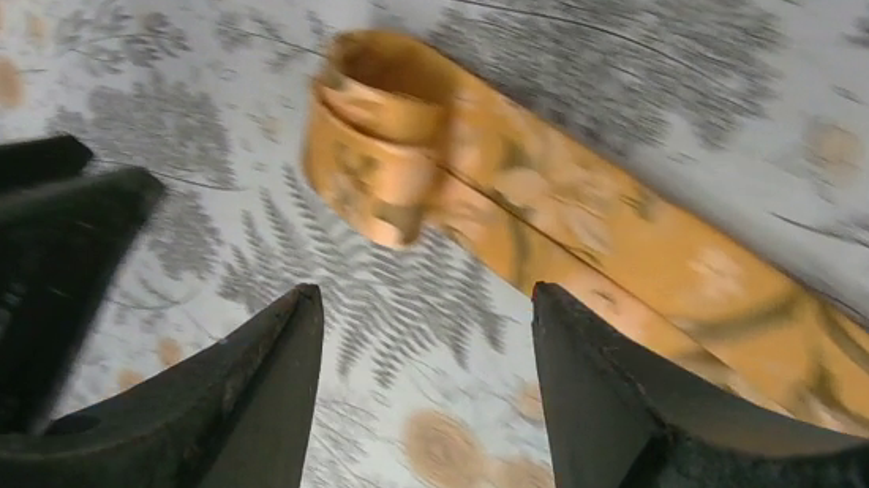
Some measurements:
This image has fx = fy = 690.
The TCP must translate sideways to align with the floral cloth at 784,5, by 9.8 cm to the right.
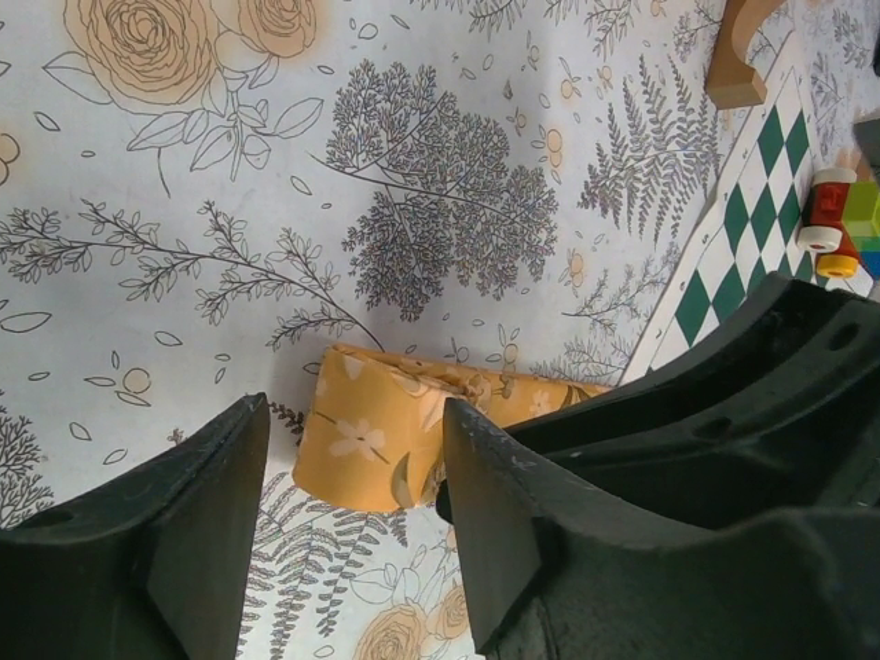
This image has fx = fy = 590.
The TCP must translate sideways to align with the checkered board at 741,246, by 26.3 cm to the right.
